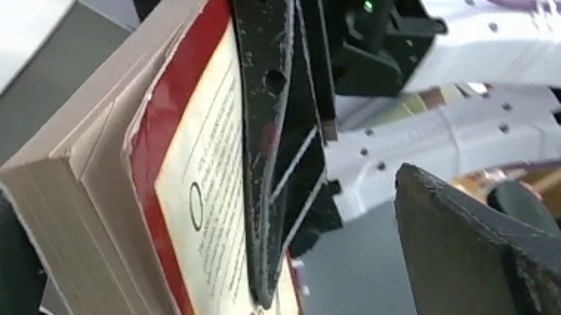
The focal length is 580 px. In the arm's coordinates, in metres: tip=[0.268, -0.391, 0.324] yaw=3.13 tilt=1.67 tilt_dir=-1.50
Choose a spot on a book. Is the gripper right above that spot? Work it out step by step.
Book: at (142, 306)
Spot straight below the gripper: below the picture
Gap right in the picture ~ -0.018 m
Gap up in the picture ~ -0.038 m, ignoring height (the point only appears above the landing spot because of the viewpoint)
Picture right, in the arm's axes = (cos(yaw), sin(yaw)) = (cos(3.13), sin(3.13)) = (-1.000, 0.012)
Picture up, in the arm's axes = (-sin(yaw), cos(yaw)) = (-0.012, -1.000)
Move = gap right * picture right + gap up * picture up = -0.018 * (-1.000, 0.012) + (-0.038) * (-0.012, -1.000) = (0.018, 0.038) m
New position = tip + move = (0.268, -0.391) + (0.018, 0.038) = (0.286, -0.353) m
Length of the move = sqrt(0.018**2 + 0.038**2) = 0.042 m
Lined up (within 0.02 m)? 0.042 >= 0.02, so no
